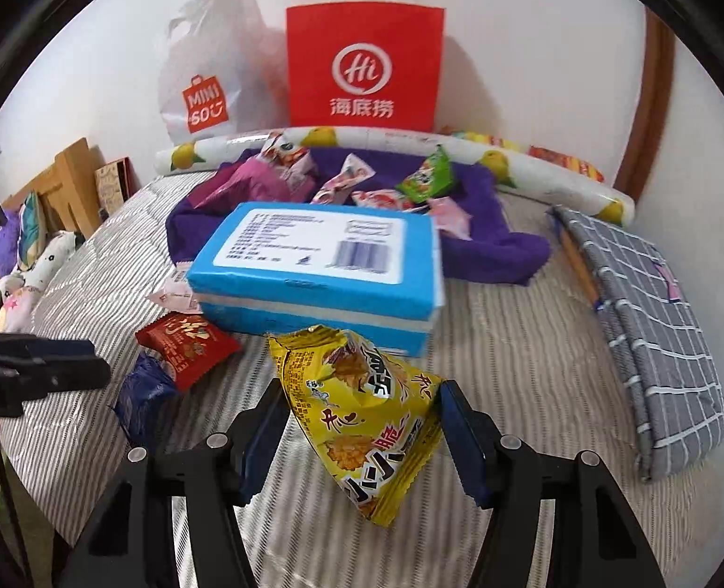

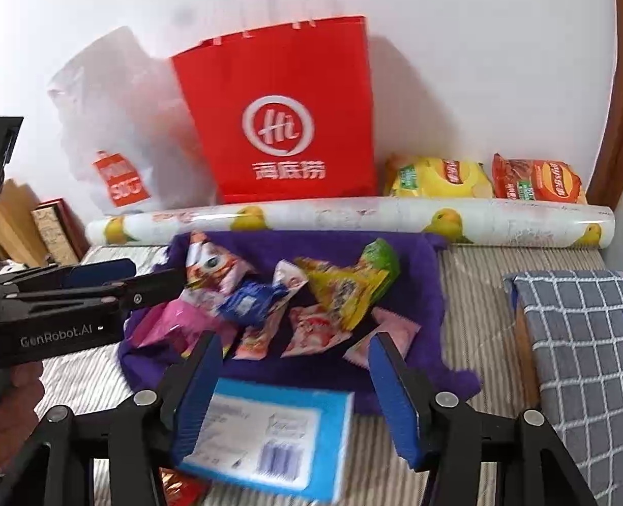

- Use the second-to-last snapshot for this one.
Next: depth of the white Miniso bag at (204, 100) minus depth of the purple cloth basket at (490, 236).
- 0.099 m.
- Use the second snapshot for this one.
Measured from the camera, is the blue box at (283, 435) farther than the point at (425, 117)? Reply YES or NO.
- NO.
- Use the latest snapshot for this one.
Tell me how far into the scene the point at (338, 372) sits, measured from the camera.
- 0.280 m.
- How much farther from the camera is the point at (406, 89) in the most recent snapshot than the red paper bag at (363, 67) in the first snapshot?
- 0.085 m.
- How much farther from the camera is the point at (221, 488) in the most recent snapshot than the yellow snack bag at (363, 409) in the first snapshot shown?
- 0.128 m.
